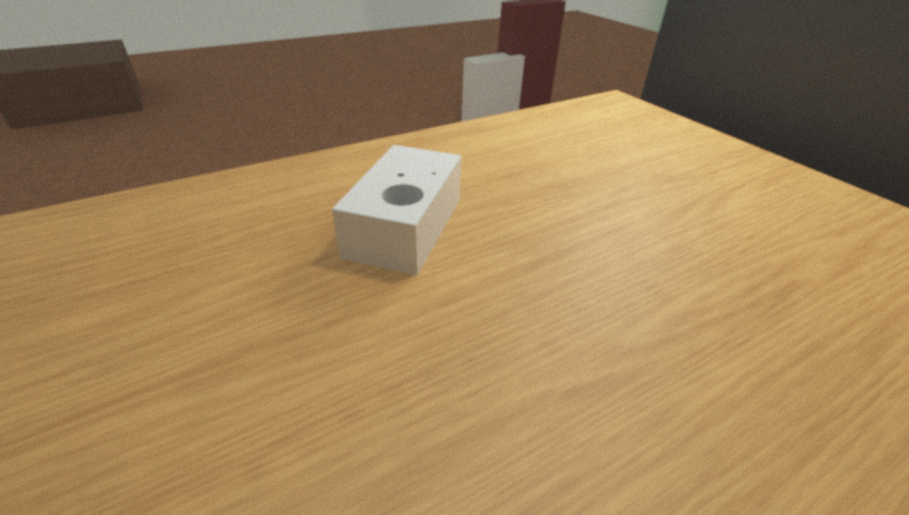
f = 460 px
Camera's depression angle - 38 deg
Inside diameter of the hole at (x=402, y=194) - 0.032 m
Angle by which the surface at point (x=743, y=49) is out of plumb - 0 deg
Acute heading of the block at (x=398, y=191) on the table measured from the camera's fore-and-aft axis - 15 deg
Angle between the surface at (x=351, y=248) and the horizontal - 90 deg
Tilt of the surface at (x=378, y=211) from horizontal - 1 deg
